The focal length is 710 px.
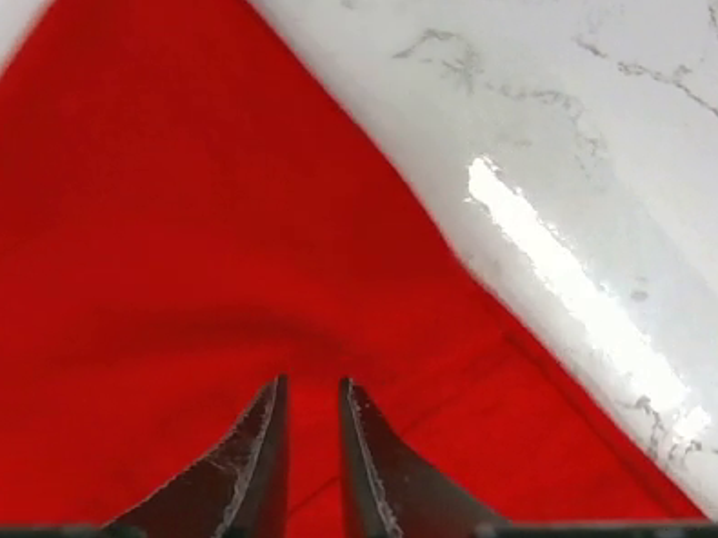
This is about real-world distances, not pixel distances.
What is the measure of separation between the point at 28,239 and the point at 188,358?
0.05 meters

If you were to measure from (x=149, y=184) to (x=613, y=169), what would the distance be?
0.12 metres

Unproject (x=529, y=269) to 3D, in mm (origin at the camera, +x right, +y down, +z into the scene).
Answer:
(43, 0, 184)

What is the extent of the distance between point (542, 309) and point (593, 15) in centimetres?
7.2

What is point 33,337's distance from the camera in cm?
19.2

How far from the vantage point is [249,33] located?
17.2 cm

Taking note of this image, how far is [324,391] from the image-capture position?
0.635 ft

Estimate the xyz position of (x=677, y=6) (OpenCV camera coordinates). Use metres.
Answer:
(0.072, -0.060, 0.167)

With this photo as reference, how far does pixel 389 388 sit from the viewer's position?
0.19 m

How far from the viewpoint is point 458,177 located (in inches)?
7.06

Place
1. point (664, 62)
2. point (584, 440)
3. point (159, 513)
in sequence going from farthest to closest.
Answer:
point (584, 440) → point (664, 62) → point (159, 513)

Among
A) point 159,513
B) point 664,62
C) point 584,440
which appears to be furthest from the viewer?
point 584,440

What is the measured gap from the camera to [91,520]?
0.21 meters

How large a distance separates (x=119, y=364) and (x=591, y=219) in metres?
0.13

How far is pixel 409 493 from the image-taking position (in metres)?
0.09

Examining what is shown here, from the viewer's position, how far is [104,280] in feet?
0.61

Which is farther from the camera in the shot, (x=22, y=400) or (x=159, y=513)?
(x=22, y=400)

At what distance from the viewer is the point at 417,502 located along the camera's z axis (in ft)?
0.28

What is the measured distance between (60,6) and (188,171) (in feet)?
0.16

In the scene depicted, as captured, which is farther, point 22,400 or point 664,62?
point 22,400

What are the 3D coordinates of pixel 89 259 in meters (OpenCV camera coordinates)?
(-0.071, -0.003, 0.185)

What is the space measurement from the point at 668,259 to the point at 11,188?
16.8 cm
